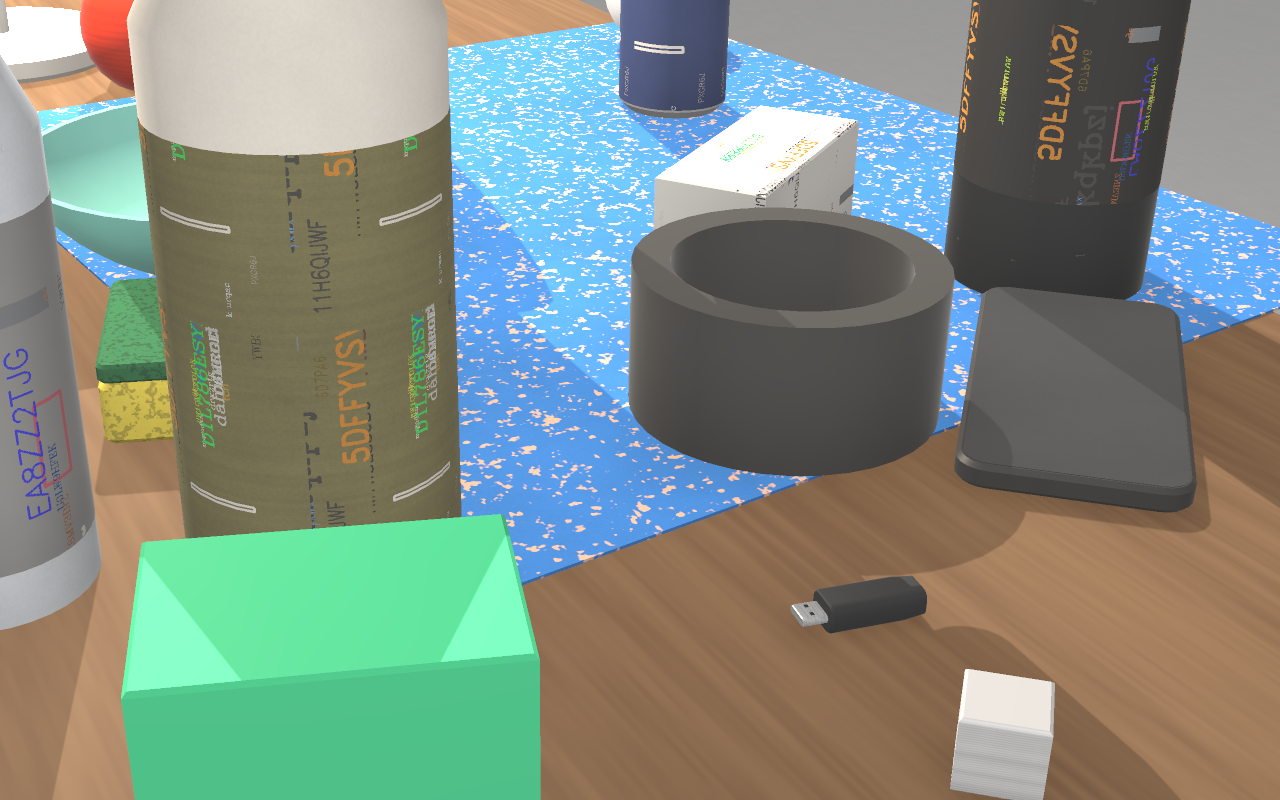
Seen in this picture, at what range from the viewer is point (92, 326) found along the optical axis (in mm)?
583

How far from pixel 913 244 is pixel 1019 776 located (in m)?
0.216

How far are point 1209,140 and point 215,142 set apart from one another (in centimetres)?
384.6

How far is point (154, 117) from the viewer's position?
0.357 metres

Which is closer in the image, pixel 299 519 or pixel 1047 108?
pixel 299 519

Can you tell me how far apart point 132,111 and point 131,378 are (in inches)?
8.80

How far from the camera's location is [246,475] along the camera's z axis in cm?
38.5

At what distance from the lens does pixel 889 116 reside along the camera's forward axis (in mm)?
827

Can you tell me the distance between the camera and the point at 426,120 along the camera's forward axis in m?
0.366

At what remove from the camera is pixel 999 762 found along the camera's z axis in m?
0.364

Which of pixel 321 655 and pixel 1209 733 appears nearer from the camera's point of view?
pixel 321 655

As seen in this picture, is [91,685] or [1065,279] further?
[1065,279]

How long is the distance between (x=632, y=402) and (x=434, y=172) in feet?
0.554

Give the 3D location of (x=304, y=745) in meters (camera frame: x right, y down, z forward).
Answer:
(-0.056, 0.058, 0.280)

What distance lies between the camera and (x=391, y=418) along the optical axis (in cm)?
38.6

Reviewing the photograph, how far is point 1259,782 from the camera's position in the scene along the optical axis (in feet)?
1.234

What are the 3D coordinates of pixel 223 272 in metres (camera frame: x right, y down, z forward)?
(-0.090, -0.028, 0.363)
